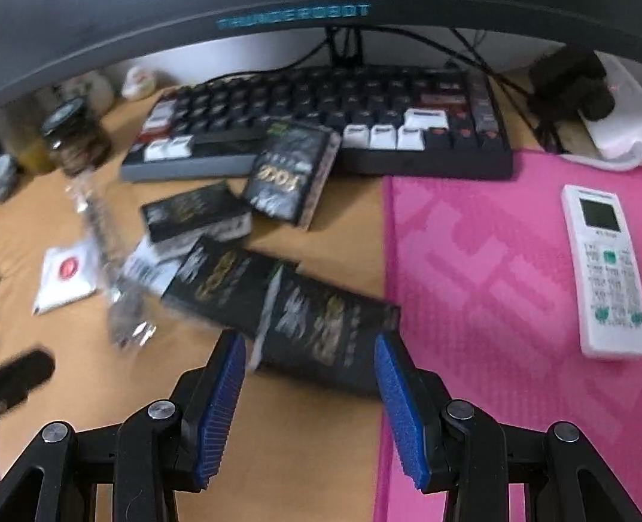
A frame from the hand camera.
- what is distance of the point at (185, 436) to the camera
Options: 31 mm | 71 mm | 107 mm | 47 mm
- 71 mm
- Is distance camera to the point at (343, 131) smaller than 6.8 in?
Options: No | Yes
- No
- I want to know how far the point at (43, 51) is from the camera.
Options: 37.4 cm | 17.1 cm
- 17.1 cm
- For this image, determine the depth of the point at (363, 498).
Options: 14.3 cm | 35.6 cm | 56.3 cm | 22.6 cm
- 14.3 cm
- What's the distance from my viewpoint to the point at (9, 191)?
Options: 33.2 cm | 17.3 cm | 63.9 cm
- 33.2 cm
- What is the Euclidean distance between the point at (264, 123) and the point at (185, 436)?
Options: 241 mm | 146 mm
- 241 mm
